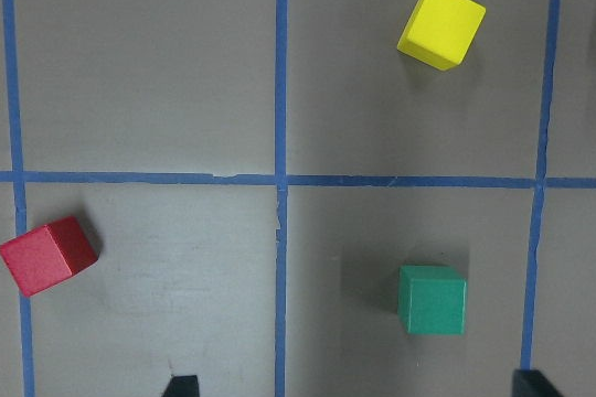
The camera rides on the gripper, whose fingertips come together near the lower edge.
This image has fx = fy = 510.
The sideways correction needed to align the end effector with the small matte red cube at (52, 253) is 23.1 cm to the left.
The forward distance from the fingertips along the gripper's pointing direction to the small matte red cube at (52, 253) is 26.4 cm.
